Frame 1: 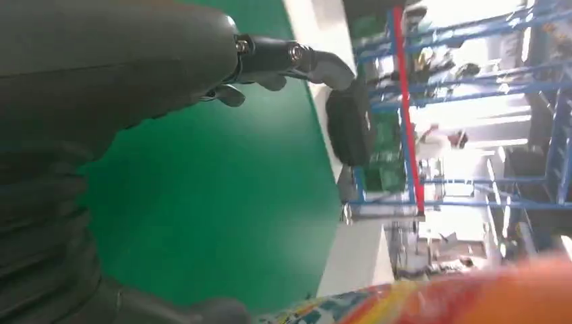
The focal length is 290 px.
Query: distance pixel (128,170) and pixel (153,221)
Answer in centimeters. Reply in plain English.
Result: Pixel (128,170) and pixel (153,221) are 5.4 cm apart.
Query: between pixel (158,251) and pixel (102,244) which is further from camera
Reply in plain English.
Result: When pixel (158,251) and pixel (102,244) are compared by camera distance, the farther is pixel (158,251).
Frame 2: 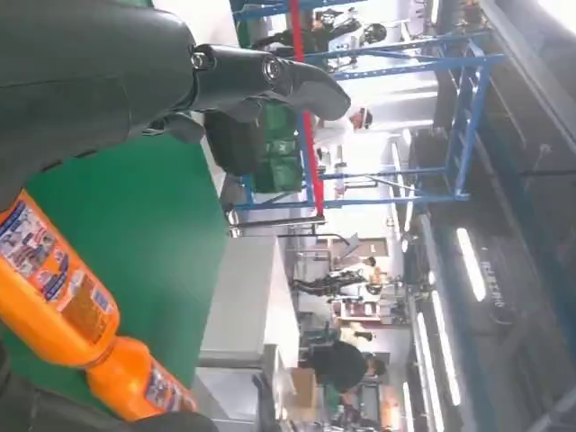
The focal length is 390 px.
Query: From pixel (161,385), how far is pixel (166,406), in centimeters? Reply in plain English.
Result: distance from pixel (161,385) to pixel (166,406) is roughly 3.6 cm
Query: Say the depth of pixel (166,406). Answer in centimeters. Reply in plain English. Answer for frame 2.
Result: The camera's distance to pixel (166,406) comes out to 50.3 cm.
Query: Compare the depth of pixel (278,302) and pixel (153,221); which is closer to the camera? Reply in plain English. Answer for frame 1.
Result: Comparing how far pixel (278,302) and pixel (153,221) are from the camera, the nearer is pixel (153,221).
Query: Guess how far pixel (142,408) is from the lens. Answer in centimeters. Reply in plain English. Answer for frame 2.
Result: The depth of pixel (142,408) is 45.4 cm.
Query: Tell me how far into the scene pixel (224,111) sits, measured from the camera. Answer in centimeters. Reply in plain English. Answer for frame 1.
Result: The range from the camera to pixel (224,111) is 39.3 cm.
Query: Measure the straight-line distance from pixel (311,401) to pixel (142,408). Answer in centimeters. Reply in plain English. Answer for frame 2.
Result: Taking depth into account, pixel (311,401) and pixel (142,408) are 134.2 cm apart.
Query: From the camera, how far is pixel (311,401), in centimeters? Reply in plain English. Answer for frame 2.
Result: Pixel (311,401) appears at a camera distance of 164.7 cm.
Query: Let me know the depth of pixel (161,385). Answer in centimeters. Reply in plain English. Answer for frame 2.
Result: By my estimate, pixel (161,385) is 49.0 cm from the camera.
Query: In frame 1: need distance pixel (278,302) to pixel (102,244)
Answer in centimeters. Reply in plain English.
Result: Between pixel (278,302) and pixel (102,244), the distance is 33.7 cm.
